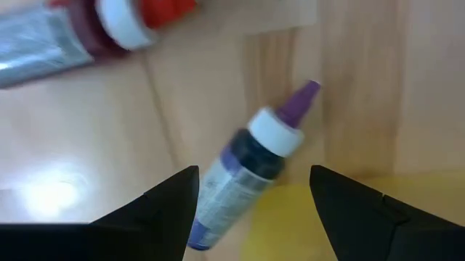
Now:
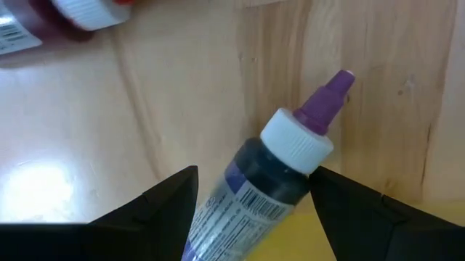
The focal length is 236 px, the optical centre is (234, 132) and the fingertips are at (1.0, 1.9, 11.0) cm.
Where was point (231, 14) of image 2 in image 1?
[237, 39]
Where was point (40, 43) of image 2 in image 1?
[92, 59]
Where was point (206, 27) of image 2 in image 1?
[217, 48]
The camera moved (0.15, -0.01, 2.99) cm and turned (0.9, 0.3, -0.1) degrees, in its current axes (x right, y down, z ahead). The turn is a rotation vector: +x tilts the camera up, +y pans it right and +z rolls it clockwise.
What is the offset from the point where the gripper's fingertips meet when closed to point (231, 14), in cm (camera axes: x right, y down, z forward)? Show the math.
In image 1: (237, 39)
Lens distortion: small
Without the rotation = (237, 39) rotated by (-0.9, -0.3, 0.1) degrees = (236, 43)
Parallax in y = 43 − 14 = 29 px
Pixels from centre = 43 − 132 = -89 px
Depth = (focal length × move down − pixels from centre × move ahead) / parallax = (236 × (-0.01) − (-89) × 2.99) / 29 = (-2.36 − (-266.11)) / 29 = 263.75 / 29 = 9.1 cm
Right of the camera = (x − centre x) × depth / focal length = (231 − 234) × 9.1 / 236 = -0.1 cm
Down from the camera = (y − centre y) × depth / focal length = (14 − 132) × 9.1 / 236 = -4.5 cm
From the fingertips = (right, down, depth) − fingertips = (-0.1, -4.5, 9.1) − (1.0, 1.9, 11.0) = (-1.1, -6.4, -1.9) cm
Between the fingers? no
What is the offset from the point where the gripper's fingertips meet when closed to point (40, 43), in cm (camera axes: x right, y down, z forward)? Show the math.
In image 1: (92, 59)
Lens distortion: small
Without the rotation = (92, 59) rotated by (-0.9, -0.3, 0.1) degrees = (91, 63)
Parallax in x = 91 − 40 = 51 px
Pixels from centre = 91 − 234 = -143 px
Depth = (focal length × move right − pixels from centre × move ahead) / parallax = (236 × 0.15 − (-143) × 2.99) / 51 = (35.4 − (-427.57)) / 51 = 462.97 / 51 = 9.1 cm
Right of the camera ≈ -7.6 cm
Down from the camera ≈ -3.5 cm
From the fingertips = (right, down, depth) − fingertips = (-7.6, -3.5, 9.1) − (1.0, 1.9, 11.0) = (-8.6, -5.4, -1.9) cm
Between the fingers? no
